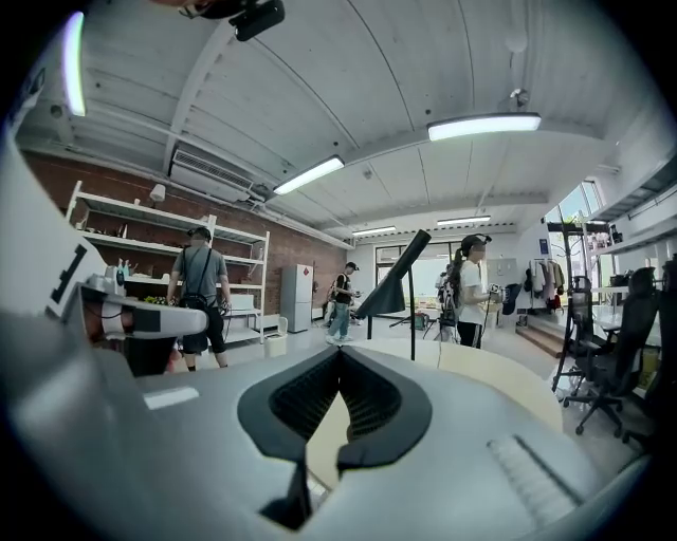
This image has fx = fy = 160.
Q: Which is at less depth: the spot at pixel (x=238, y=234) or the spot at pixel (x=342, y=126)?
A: the spot at pixel (x=342, y=126)
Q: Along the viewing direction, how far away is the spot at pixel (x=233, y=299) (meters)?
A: ~2.01 m
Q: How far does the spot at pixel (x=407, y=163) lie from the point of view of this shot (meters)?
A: ~1.83 m
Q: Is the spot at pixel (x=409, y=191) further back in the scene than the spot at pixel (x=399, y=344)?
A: yes
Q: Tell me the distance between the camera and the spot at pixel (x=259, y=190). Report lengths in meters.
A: ~2.46 m
